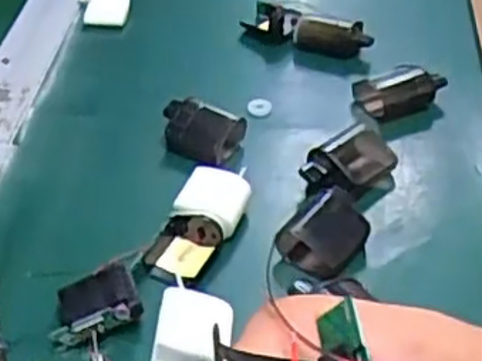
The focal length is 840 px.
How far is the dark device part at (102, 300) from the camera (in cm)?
43.1
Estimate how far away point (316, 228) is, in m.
0.451
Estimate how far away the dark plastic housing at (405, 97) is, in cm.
57.1
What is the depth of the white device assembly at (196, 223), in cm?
47.7
